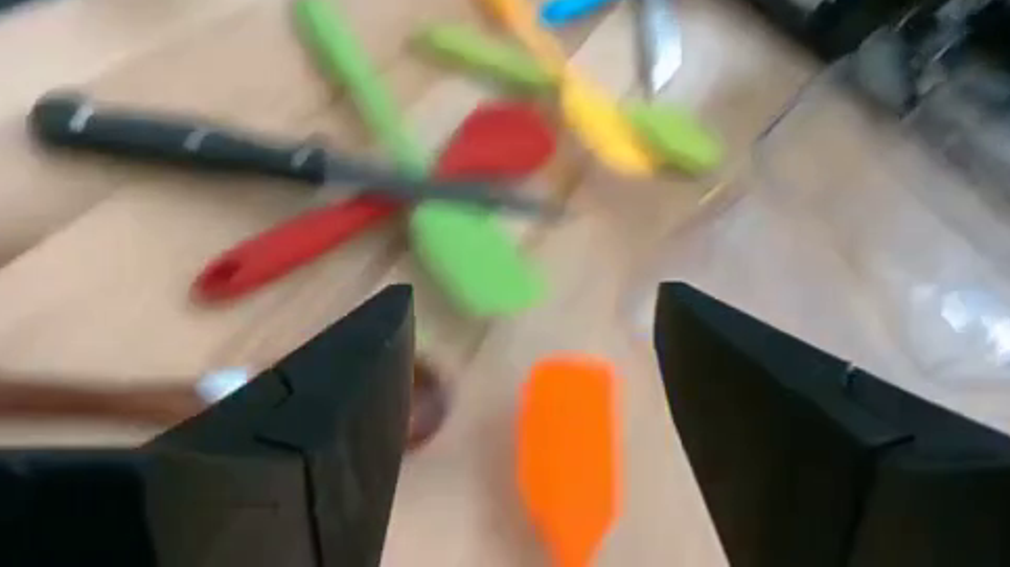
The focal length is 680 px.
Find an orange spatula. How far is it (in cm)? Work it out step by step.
Pixel: (569, 444)
Endpoints: (515, 459), (622, 459)
Apparent size = 622 - 515 = 107 px
Actual size: about 3.9 cm
Depth = focal length * actual size / apparent size = 680 * 3.9 / 107 = 24.8 cm
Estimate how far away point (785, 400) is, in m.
0.069
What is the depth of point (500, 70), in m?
0.381
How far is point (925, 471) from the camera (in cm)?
5.2
